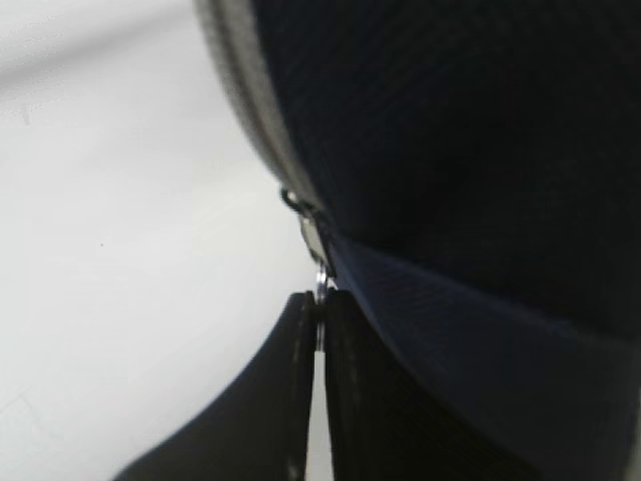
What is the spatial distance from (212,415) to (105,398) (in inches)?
5.19

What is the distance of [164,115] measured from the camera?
30.2 cm

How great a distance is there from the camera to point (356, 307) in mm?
107

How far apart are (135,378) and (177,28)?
292 millimetres

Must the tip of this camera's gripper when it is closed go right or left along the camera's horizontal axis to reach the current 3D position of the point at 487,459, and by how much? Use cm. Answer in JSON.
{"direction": "right", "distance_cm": 2.0}

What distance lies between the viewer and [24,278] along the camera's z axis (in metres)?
0.227

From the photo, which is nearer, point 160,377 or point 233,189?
point 160,377

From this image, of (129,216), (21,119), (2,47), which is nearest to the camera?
(129,216)

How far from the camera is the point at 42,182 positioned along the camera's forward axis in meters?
0.274

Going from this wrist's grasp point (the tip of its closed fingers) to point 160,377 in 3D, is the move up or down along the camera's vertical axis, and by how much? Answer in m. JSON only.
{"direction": "down", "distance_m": 0.032}

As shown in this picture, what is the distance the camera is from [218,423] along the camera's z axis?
0.222 feet

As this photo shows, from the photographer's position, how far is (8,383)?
190mm

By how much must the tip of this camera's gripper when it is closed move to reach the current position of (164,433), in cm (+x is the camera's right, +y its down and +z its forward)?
(-5.2, 4.6, 4.7)

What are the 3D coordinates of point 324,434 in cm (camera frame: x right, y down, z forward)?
(0.0, 6.8, 15.8)

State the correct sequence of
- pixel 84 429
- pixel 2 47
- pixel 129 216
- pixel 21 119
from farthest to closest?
pixel 2 47
pixel 21 119
pixel 129 216
pixel 84 429

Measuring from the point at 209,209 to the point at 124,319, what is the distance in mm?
64

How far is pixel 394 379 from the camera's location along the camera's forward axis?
80 mm

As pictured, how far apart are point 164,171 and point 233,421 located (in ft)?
0.710

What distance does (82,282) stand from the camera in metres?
0.220

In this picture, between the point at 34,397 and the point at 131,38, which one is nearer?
the point at 34,397

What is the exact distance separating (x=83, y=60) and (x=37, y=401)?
0.899 ft

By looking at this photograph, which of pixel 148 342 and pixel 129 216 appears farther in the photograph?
pixel 129 216

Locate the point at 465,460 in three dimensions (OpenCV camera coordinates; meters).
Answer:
(0.017, 0.028, 0.058)

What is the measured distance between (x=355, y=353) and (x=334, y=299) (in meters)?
0.023

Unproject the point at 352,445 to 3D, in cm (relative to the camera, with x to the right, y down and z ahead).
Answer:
(0.4, 2.8, 6.2)

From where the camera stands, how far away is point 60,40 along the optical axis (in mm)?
401

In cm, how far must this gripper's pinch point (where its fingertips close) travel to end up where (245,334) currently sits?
7.6
